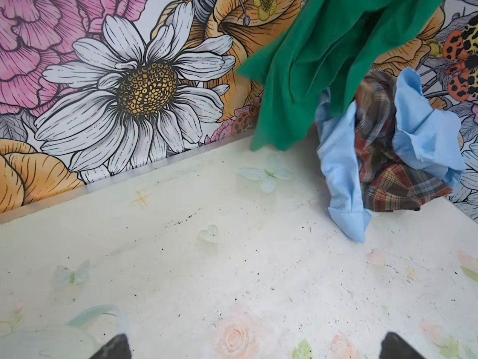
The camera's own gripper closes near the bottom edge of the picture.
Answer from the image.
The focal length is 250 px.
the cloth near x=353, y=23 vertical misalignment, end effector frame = Up 14.0 centimetres.
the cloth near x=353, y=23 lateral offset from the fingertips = Right 13.9 centimetres.
